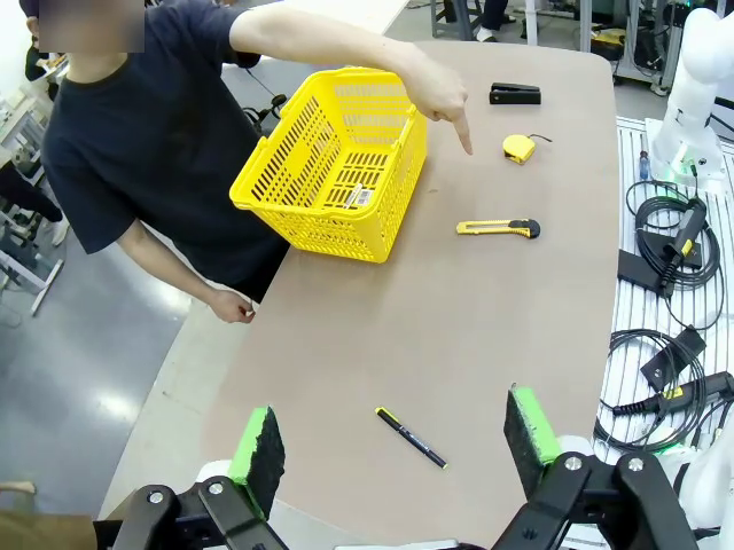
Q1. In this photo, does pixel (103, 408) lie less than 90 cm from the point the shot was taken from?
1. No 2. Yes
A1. 1

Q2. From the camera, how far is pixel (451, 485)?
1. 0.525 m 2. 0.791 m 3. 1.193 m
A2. 1

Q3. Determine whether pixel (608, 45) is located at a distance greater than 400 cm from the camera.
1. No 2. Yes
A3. 1

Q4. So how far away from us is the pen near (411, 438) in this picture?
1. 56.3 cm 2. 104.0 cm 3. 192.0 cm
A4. 1

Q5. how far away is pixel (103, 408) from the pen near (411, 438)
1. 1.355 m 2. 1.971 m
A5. 2

